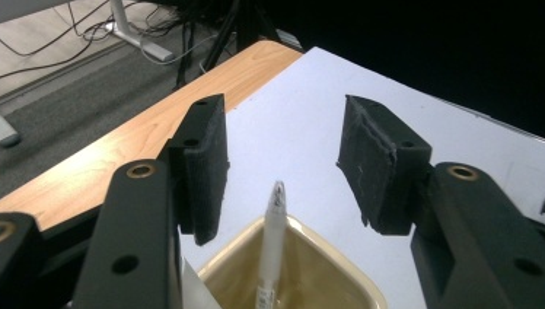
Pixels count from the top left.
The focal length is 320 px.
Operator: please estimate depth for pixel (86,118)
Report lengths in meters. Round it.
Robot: Around 1.27 meters.
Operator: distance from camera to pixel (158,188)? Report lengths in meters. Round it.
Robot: Around 0.07 meters.
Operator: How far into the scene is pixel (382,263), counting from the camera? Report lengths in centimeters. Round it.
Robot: Around 27 centimeters.
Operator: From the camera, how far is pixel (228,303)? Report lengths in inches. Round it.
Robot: Around 7 inches.
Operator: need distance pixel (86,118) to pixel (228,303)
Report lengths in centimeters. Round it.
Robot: Around 134 centimeters.
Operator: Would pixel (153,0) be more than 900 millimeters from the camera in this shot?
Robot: Yes.
